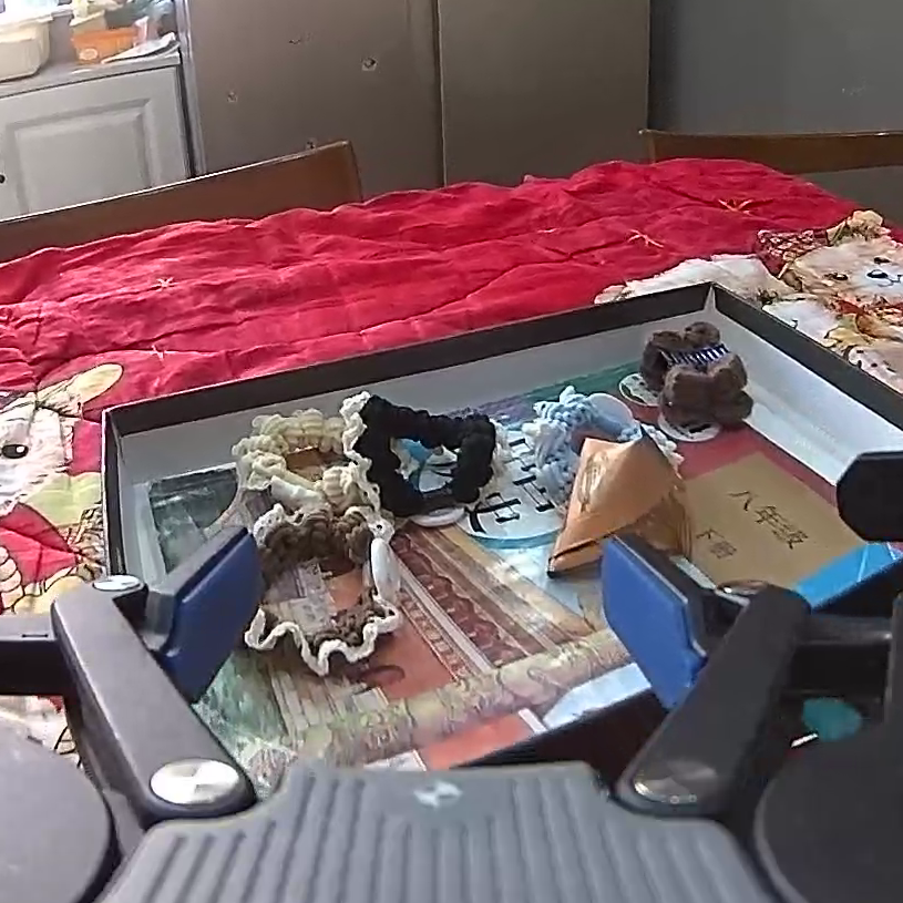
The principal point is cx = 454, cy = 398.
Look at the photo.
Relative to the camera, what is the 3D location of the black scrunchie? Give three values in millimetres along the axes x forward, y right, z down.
(321, 11, 36)
